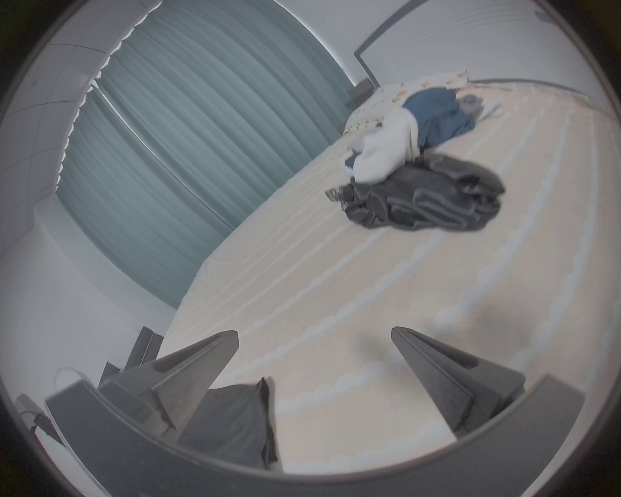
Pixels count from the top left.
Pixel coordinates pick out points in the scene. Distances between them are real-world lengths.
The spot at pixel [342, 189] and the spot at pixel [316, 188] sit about 31.6 centimeters from each other.
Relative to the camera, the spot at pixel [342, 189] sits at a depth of 28.5 centimeters.
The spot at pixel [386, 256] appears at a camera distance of 21.0 centimeters.
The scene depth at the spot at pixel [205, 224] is 146.6 centimeters.
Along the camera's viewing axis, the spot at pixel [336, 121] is 122.9 centimeters out.
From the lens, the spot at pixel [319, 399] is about 14.0 centimeters away.
